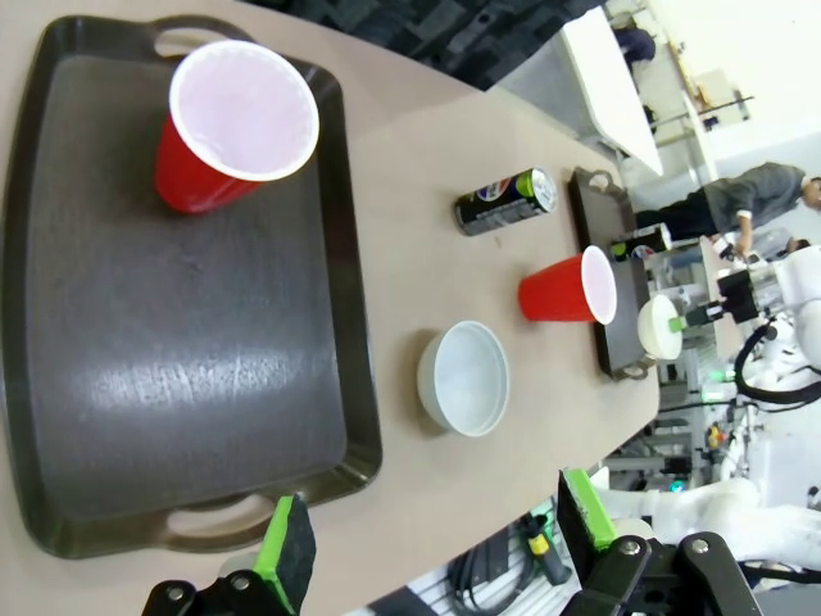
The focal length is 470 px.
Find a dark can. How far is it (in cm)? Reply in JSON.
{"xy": [506, 202], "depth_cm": 48.1}
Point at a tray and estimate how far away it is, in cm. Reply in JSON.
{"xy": [186, 359], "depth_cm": 30.4}
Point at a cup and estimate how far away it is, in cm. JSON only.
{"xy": [240, 128], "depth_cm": 29.7}
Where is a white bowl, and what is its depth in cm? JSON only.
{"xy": [463, 379], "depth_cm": 48.8}
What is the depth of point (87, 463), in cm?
24.1
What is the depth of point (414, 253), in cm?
48.1
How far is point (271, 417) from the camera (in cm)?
34.3
